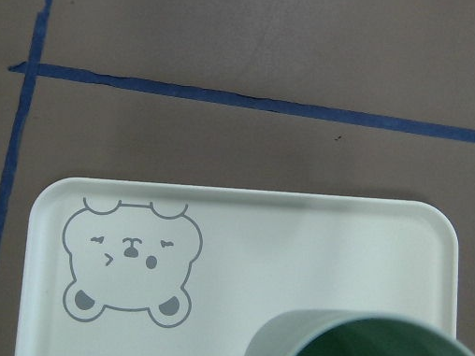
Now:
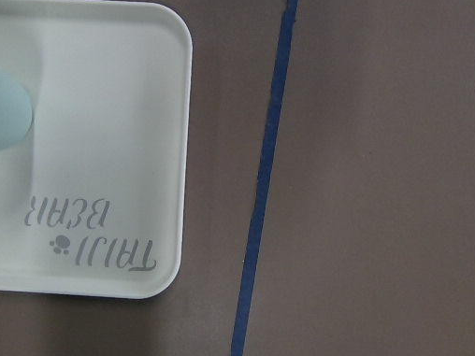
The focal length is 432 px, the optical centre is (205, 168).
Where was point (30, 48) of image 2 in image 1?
[278, 238]
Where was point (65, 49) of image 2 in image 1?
[315, 240]
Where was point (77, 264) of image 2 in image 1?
out of view
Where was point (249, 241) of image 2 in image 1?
out of view
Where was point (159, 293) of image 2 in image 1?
out of view
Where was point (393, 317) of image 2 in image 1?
out of view
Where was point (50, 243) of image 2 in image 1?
out of view
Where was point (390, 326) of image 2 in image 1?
out of view
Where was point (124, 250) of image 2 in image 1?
out of view
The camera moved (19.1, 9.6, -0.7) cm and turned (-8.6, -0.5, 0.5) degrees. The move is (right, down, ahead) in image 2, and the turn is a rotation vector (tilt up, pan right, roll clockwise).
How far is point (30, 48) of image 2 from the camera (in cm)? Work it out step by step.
Same point in image 1: (278, 238)
Lens distortion: small
Without the rotation = (278, 238) rotated by (8.6, 0.5, -0.5) degrees = (281, 172)
Disparity in x = 281 − 30 = 251 px
Pixels from centre = 281 − 205 = 76 px
Depth = (focal length × move right − pixels from centre × move ahead) / disparity = (432 × 19.1 − 76 × (-0.7)) / 251 = (8251.2 − (-53.2)) / 251 = 8304.4 / 251 = 33.1 cm
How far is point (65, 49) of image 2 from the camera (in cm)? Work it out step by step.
Same point in image 1: (315, 240)
Lens distortion: small
Without the rotation = (315, 240) rotated by (8.6, 0.5, -0.5) degrees = (318, 174)
Disparity in x = 318 − 65 = 253 px
Pixels from centre = 318 − 205 = 113 px
Depth = (focal length × move right − pixels from centre × move ahead) / disparity = (432 × 19.1 − 113 × (-0.7)) / 253 = (8251.2 − (-79.1)) / 253 = 8330.3 / 253 = 32.9 cm
